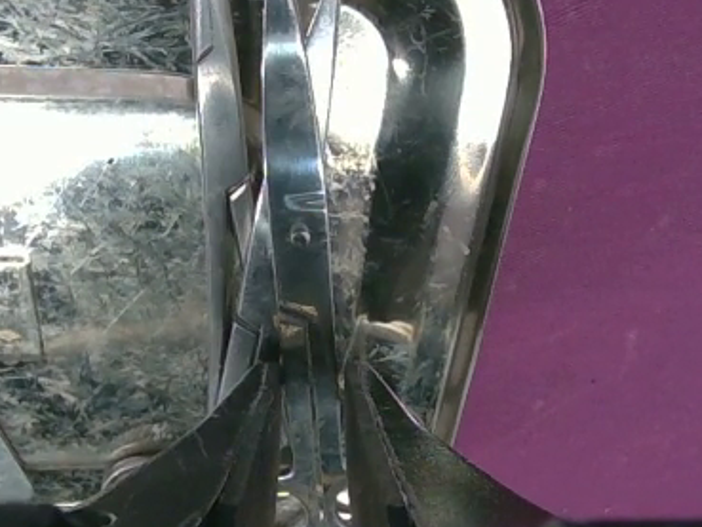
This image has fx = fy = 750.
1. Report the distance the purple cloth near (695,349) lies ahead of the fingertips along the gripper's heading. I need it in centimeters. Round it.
2 centimeters
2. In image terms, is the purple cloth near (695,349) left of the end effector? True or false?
false
